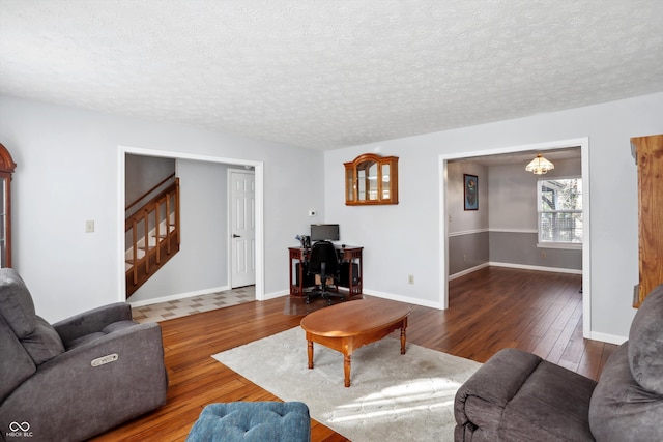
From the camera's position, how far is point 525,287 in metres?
5.75

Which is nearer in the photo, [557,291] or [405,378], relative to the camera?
[405,378]

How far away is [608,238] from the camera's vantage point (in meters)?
3.32

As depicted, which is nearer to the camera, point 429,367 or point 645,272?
point 645,272

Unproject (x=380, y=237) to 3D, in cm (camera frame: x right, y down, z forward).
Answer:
(77, 26, 519)

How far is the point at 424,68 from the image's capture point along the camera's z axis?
98.2 inches

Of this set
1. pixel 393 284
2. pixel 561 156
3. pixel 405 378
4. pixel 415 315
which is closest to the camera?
pixel 405 378

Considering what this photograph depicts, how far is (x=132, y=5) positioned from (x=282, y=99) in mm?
1561

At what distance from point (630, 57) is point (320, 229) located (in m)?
4.07

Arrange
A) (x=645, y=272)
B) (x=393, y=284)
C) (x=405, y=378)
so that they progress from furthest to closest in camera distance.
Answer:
1. (x=393, y=284)
2. (x=405, y=378)
3. (x=645, y=272)

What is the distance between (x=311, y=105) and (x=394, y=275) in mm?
2865

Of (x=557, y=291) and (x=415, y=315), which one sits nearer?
(x=415, y=315)

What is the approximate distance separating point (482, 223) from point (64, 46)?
25.6ft

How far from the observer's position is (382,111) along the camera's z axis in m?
3.55

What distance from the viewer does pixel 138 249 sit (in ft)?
16.8

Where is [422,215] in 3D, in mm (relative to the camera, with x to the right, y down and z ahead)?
(1274, -73, 4684)

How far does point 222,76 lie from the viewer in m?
2.59

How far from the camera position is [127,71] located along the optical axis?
250 cm

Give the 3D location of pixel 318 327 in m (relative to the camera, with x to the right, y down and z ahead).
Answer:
(-0.10, 0.85, 2.66)

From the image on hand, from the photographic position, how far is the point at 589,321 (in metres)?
3.44

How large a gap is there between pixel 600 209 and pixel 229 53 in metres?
3.71

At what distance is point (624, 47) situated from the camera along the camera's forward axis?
2162 mm

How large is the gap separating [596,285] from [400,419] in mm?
2690
